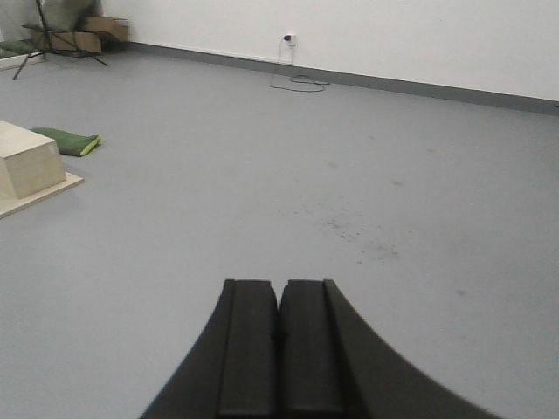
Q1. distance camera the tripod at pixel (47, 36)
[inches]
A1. 170.3 inches

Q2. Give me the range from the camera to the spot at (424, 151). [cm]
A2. 241.6 centimeters

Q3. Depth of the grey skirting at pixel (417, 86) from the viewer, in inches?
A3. 132.5 inches

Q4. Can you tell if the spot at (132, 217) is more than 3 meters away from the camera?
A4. no

